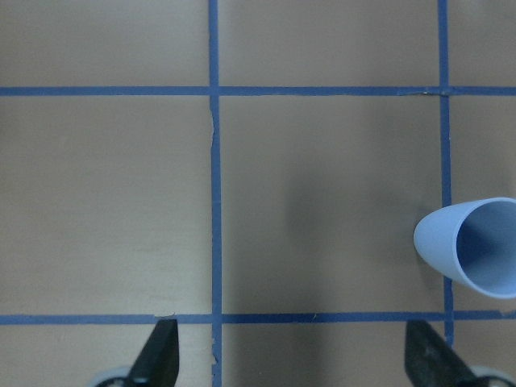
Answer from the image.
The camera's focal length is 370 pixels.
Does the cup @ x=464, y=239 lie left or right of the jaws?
right
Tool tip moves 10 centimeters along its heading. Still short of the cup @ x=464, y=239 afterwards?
yes
